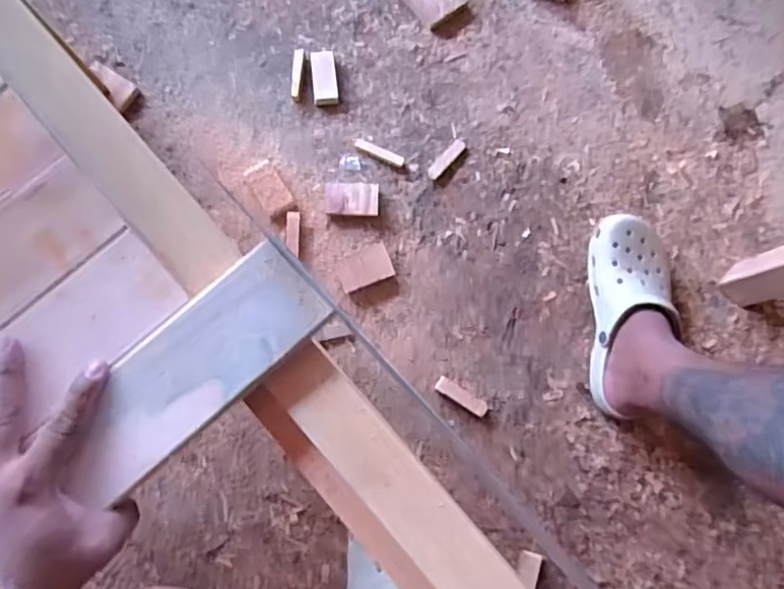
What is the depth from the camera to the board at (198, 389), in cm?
42.7
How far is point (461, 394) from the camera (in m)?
0.819
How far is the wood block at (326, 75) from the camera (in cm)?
90.9
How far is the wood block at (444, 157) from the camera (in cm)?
90.0
